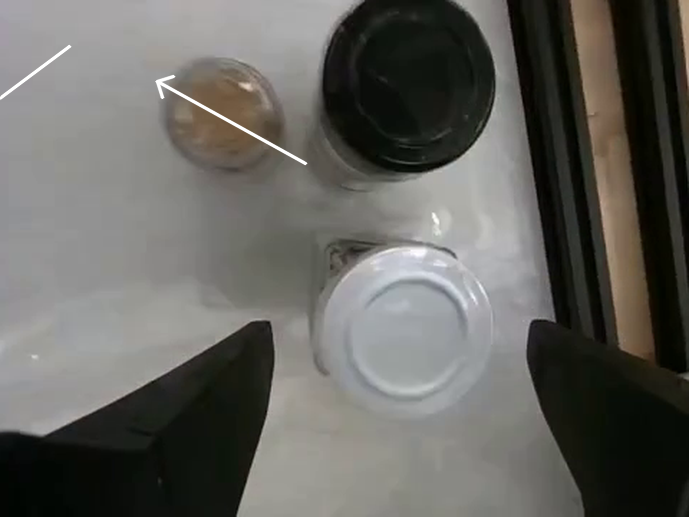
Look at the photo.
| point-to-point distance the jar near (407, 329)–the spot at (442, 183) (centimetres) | 12.4 |
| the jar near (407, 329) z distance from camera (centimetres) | 11.7 |
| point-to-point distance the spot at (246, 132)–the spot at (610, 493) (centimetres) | 14.2 |
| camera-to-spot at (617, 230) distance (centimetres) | 23.2 |
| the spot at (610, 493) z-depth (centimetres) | 7.6 |
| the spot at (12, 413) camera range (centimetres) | 21.1 |
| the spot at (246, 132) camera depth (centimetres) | 16.1 |
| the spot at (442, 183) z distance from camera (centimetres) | 22.5 |
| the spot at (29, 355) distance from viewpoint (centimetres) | 21.0 |
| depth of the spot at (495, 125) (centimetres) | 22.5 |
